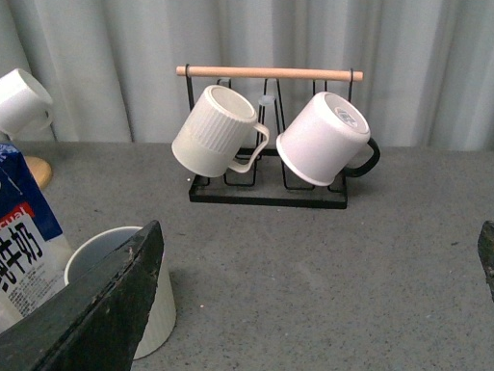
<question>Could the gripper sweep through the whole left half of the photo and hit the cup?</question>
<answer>No.</answer>
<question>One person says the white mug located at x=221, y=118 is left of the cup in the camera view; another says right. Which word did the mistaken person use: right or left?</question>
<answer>Right.</answer>
